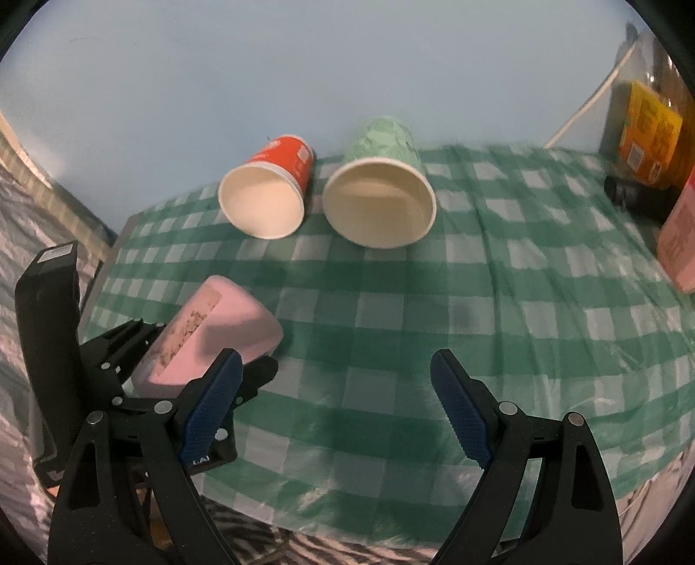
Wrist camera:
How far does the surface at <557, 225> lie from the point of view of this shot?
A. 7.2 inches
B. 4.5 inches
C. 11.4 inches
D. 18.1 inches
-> A
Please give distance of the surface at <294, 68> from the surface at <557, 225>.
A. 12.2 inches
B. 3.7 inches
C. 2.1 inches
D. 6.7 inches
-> A
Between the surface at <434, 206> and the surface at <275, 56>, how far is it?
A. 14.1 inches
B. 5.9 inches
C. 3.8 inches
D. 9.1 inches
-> D
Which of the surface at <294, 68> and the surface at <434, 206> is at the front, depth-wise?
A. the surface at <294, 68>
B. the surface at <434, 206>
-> B
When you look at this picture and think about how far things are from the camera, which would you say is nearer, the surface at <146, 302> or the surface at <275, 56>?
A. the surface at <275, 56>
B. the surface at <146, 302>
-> A
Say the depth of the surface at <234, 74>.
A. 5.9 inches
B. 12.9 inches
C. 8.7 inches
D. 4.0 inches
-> C
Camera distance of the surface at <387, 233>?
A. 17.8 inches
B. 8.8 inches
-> B
